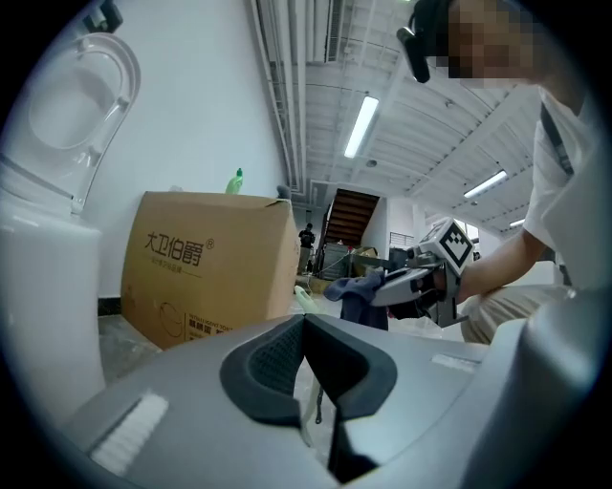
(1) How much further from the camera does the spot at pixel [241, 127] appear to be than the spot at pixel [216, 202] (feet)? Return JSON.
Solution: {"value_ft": 2.4}
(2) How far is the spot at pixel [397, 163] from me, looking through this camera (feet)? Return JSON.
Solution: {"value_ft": 8.2}
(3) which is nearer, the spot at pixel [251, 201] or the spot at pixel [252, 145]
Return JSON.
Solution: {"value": "spot at pixel [251, 201]"}
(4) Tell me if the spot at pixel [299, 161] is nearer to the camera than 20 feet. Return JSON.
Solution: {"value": true}
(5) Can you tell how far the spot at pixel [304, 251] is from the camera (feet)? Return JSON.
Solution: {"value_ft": 11.6}
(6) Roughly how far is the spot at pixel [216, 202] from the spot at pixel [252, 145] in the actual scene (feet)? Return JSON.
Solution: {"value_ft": 5.0}
